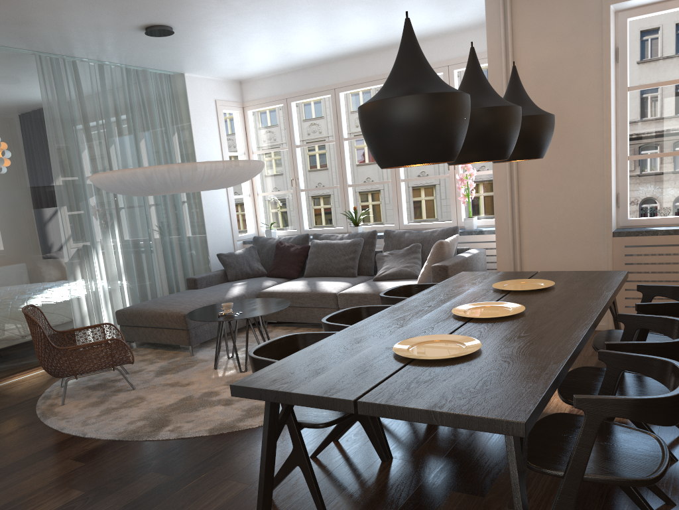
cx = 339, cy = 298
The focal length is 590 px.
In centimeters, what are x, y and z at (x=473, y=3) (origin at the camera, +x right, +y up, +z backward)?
(114, 252, -502)

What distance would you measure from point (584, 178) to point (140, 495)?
3.95 metres

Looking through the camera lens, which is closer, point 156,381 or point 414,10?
point 156,381

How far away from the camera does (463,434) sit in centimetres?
315

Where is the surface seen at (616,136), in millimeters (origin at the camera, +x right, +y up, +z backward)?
(2231, 1309, -4725)

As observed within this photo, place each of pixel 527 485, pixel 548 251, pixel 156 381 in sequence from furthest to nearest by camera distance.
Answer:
pixel 548 251
pixel 156 381
pixel 527 485

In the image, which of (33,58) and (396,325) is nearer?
(396,325)

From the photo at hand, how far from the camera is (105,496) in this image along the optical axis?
9.35 ft

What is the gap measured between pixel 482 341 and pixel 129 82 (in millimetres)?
5100

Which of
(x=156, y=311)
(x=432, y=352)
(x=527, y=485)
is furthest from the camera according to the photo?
(x=156, y=311)

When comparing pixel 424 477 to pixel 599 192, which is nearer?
pixel 424 477

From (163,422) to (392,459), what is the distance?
5.24ft

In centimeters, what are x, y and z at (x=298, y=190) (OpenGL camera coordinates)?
(-51, 134, -728)

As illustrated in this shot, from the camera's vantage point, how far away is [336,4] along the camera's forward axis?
184 inches

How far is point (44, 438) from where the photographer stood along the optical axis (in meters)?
3.66

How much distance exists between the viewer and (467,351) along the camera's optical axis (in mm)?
2272

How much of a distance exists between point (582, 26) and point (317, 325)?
11.4 ft

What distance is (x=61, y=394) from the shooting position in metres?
4.49

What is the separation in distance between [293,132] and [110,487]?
17.0 ft

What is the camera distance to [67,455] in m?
3.37

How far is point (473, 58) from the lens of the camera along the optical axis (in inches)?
105

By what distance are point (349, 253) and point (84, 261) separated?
2602 mm

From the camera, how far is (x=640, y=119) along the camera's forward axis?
48.8 m
